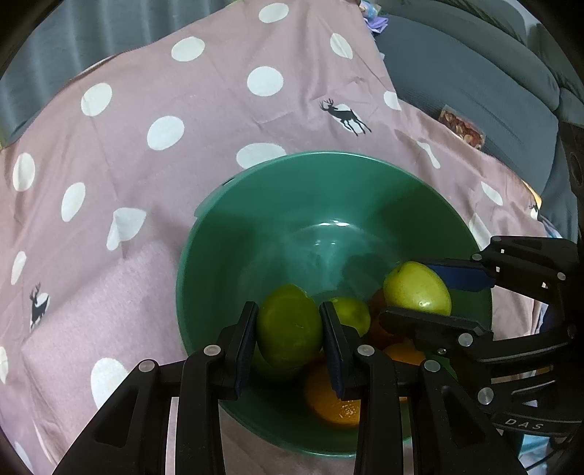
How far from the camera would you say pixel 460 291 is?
13.7 centimetres

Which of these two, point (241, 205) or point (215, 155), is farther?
point (215, 155)

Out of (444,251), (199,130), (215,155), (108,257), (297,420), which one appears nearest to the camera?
(297,420)

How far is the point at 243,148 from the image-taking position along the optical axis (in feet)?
0.97

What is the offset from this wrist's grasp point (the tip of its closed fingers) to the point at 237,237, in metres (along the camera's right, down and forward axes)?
(-0.040, -0.044, 0.038)

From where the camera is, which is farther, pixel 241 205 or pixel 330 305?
pixel 241 205

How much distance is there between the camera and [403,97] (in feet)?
1.35

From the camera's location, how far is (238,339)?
0.279 feet

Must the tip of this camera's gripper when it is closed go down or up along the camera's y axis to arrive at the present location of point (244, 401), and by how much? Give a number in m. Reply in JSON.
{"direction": "down", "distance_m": 0.041}

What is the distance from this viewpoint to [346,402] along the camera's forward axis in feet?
0.30

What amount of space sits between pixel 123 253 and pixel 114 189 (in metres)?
0.16

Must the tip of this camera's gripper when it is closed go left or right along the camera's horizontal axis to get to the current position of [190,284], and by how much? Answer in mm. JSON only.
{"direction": "left", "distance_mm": 56}

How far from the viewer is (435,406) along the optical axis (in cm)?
4.4

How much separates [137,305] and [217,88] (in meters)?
0.37

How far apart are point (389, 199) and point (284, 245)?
10.5 cm

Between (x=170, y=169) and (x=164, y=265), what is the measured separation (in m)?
0.18

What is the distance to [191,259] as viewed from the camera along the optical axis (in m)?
0.12

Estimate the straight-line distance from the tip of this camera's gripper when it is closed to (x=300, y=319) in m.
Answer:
0.03

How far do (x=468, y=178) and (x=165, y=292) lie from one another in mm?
531

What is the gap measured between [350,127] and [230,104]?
0.708 feet

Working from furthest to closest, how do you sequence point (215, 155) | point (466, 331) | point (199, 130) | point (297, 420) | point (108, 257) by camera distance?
point (199, 130) → point (215, 155) → point (108, 257) → point (297, 420) → point (466, 331)

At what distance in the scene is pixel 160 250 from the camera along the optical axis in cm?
17.4

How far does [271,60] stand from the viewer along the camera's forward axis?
31.4cm

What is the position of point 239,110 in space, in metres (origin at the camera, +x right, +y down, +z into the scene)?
(-0.085, -0.238, 0.326)

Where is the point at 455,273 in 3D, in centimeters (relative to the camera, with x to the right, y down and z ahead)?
(9.7, 1.4, 10.4)

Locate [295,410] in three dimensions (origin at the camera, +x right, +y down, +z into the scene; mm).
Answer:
(4, 91, 104)

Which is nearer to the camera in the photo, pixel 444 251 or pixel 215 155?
pixel 444 251
